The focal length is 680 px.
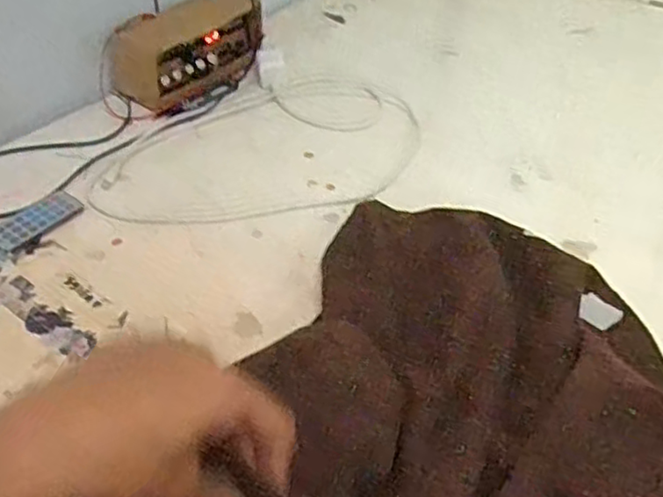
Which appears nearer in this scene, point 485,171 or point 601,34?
point 485,171

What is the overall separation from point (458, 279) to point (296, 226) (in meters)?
0.170

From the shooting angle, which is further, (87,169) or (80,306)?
(87,169)

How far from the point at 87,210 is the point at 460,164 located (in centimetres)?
36.6

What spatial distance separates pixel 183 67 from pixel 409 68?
0.272 m

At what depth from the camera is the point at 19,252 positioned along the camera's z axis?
562mm

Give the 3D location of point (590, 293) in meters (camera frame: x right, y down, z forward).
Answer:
(0.200, 0.035, 0.545)

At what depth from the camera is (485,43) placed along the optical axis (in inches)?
35.14

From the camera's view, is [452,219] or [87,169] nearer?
[452,219]

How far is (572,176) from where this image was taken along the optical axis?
0.678m

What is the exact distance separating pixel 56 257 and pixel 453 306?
33.1 centimetres

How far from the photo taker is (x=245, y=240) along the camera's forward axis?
23.46 inches

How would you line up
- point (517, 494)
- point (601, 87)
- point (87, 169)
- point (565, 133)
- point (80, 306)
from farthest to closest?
point (601, 87) → point (565, 133) → point (87, 169) → point (80, 306) → point (517, 494)

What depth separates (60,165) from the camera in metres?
0.652

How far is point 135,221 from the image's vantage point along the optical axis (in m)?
0.601

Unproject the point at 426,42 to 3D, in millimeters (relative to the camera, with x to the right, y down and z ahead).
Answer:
(123, -268, 888)

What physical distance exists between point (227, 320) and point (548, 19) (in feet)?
2.219

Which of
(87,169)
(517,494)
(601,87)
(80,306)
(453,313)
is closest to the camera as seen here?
(517,494)

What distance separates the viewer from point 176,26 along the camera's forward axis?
0.737 m

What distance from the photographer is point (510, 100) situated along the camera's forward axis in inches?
30.49

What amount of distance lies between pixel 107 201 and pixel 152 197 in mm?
41

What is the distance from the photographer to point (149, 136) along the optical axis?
697 mm

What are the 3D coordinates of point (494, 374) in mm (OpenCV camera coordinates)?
(103, 80, 441)
